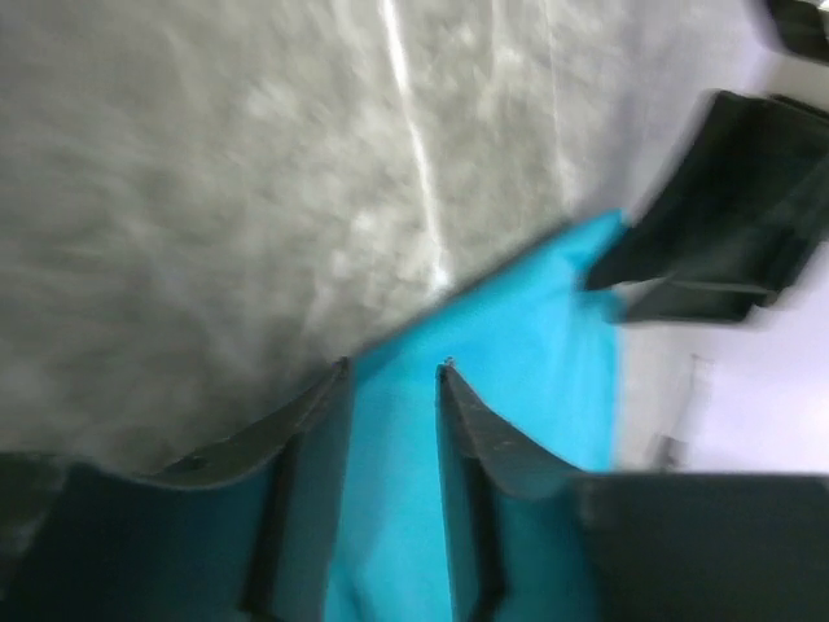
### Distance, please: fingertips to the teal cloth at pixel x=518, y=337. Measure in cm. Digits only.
10.8

